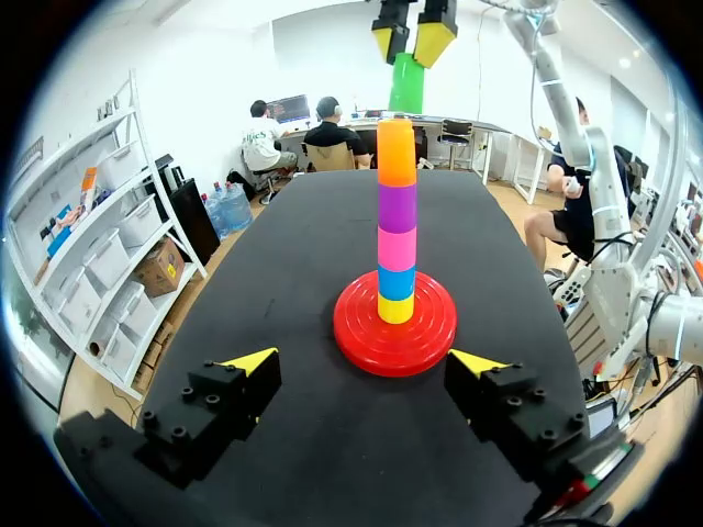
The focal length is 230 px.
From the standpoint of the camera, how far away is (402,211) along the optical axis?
196 millimetres

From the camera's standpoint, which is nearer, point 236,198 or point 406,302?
point 406,302

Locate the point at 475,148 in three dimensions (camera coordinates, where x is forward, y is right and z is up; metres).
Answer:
(2.506, 1.497, 1.587)

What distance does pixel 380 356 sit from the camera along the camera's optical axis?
25.5cm

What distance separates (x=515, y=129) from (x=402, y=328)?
3.197 metres

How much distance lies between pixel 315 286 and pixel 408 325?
172 millimetres

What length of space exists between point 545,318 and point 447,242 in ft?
0.810

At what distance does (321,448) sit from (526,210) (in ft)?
8.769

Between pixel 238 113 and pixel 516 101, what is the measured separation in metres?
3.466

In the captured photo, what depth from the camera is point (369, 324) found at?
0.289m

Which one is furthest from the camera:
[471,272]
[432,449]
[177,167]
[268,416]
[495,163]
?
[495,163]

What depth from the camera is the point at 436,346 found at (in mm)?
258

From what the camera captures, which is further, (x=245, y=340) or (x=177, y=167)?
(x=177, y=167)

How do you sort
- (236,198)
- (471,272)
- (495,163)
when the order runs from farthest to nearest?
(495,163)
(236,198)
(471,272)

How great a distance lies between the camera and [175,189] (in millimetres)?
1232

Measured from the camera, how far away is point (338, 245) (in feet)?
1.515

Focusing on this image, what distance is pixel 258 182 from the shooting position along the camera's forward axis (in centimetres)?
250.3

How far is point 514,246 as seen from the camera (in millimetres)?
426

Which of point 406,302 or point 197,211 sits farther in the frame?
point 197,211

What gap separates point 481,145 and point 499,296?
299.6 cm

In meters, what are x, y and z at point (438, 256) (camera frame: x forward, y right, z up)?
(0.415, 0.143, 0.023)

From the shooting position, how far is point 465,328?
295mm

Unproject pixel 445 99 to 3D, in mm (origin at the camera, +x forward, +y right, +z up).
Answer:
(2242, 1069, 2170)
